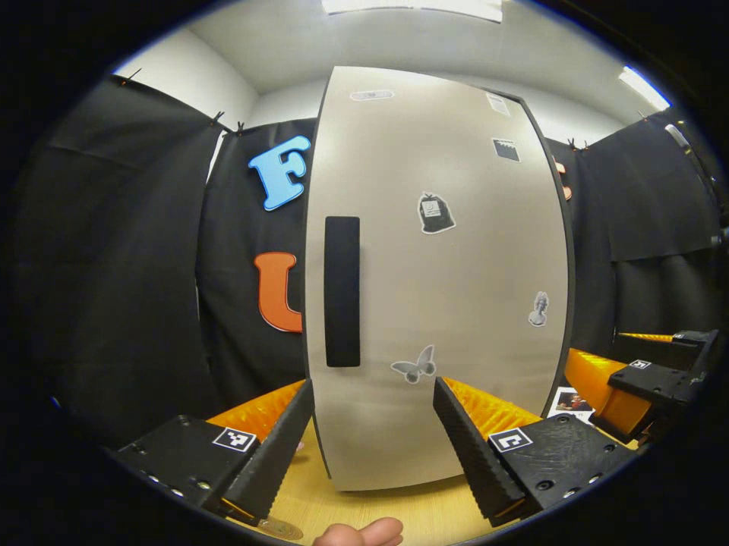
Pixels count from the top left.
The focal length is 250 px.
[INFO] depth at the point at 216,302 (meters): 0.727
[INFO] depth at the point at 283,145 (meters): 0.805
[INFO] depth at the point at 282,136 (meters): 0.811
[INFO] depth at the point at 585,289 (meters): 0.687
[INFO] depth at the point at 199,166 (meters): 0.670
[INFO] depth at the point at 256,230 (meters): 0.780
